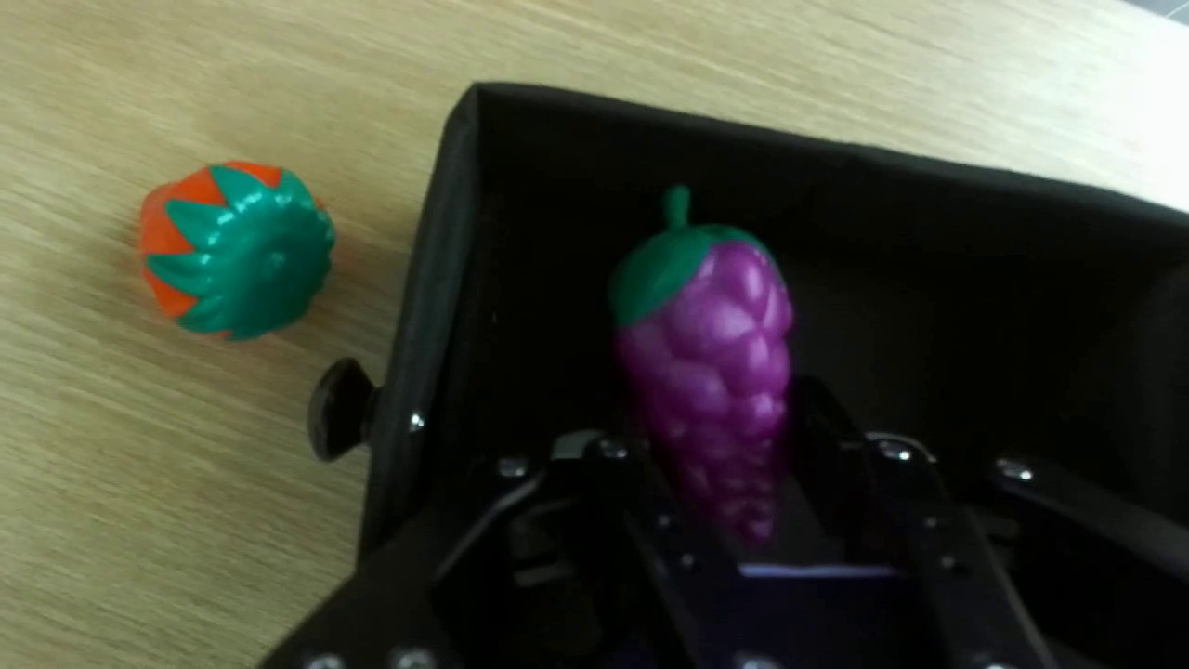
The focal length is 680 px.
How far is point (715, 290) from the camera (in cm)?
14.8
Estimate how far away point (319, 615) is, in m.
0.09
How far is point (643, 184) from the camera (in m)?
0.17
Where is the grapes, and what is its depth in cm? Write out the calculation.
Position in the image: (712, 345)
Edges: (621, 362), (790, 368)
Size in pixels = sqrt((790 - 621)^2 + (368 - 362)^2) = 169 px
Actual size: about 3.8 cm
Distance from the camera = focal length * actual size / size in pixels = 680 * 3.8 / 169 = 15.3 cm
